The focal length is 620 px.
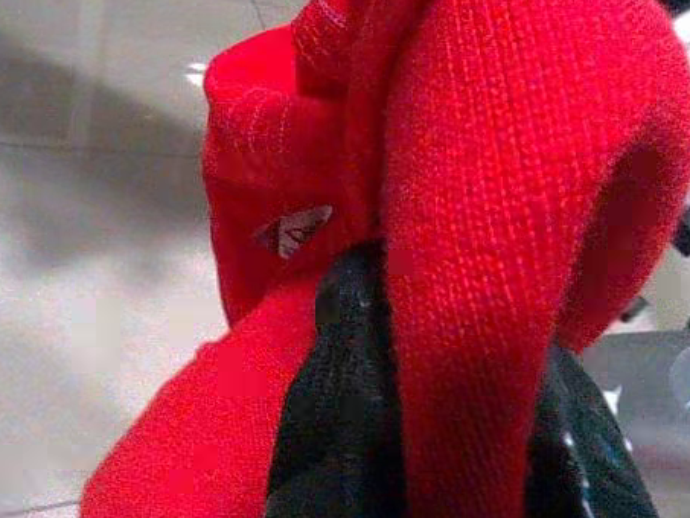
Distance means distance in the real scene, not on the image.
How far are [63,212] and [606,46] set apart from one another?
0.956m

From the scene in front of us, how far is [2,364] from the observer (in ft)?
2.524

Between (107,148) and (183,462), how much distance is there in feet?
3.176

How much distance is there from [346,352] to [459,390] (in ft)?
0.044

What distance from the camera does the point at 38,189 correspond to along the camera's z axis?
0.907 meters

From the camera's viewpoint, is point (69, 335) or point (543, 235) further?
point (69, 335)

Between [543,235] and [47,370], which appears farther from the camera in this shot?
[47,370]

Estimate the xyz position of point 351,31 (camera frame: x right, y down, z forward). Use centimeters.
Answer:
(0.1, -3.8, 10.1)

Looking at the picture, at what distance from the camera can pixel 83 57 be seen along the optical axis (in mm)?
1060

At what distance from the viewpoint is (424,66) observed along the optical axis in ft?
0.199

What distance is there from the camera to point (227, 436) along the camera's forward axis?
10.4 cm

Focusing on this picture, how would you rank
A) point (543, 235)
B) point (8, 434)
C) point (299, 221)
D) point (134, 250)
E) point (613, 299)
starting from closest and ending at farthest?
point (543, 235)
point (613, 299)
point (299, 221)
point (8, 434)
point (134, 250)

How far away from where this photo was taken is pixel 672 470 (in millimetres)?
257

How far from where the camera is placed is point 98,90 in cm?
103.6

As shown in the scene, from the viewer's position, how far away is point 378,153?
0.074m

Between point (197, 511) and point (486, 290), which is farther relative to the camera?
point (197, 511)

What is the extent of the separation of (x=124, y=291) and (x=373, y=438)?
2.879 feet

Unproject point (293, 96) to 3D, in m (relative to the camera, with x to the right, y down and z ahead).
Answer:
(-0.010, -0.031, 0.116)

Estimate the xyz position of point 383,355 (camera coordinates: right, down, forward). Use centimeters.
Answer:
(0.4, 1.0, 6.3)

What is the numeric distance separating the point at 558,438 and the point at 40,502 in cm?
77.7

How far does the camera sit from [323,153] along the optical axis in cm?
11.3

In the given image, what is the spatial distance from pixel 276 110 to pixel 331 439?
7.3cm

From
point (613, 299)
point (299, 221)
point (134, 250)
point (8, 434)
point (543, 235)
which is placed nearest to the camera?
point (543, 235)
